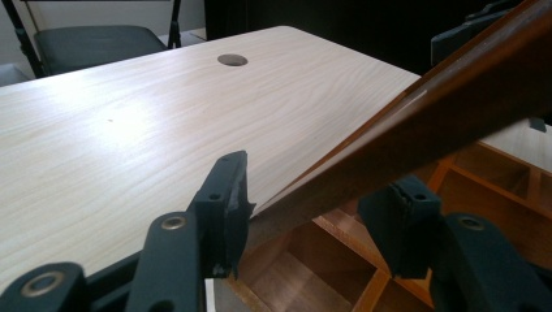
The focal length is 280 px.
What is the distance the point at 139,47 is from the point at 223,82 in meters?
0.76

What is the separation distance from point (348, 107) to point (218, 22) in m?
1.23

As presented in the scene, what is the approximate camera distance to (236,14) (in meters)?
1.34

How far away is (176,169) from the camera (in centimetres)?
26.2

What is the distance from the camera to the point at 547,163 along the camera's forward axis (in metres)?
0.36

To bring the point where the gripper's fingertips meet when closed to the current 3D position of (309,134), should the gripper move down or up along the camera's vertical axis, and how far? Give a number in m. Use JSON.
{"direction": "up", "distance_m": 0.033}

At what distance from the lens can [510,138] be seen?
1.290 ft

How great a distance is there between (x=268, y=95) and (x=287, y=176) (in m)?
0.16

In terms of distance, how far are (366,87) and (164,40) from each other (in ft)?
4.39

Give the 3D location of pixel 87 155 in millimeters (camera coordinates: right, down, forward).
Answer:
(-175, -1, 260)

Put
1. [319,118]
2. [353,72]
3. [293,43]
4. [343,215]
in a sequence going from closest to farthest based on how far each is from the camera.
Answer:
1. [343,215]
2. [319,118]
3. [353,72]
4. [293,43]

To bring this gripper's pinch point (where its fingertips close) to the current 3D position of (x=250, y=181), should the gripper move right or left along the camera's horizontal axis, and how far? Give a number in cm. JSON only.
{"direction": "left", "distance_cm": 3.3}

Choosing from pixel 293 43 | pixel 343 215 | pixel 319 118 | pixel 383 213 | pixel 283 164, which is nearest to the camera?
pixel 383 213

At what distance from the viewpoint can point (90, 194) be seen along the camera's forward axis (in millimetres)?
229

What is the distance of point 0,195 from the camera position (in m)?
0.22

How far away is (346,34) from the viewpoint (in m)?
0.99

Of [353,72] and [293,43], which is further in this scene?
[293,43]

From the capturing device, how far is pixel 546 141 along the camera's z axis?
40.0 cm

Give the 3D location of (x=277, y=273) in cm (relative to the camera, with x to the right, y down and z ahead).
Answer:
(0.1, 8.3, 19.9)

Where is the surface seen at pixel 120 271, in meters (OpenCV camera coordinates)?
(-0.034, 0.025, 0.061)

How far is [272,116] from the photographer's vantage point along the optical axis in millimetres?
353

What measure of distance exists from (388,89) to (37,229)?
0.47 meters

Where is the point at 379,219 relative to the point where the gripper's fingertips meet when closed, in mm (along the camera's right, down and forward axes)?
(21, 11, -30)

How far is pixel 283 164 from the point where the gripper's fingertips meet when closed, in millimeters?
174

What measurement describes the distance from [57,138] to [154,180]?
11.4 centimetres

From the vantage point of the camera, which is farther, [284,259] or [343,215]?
[343,215]

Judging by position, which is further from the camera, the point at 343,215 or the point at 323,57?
the point at 323,57
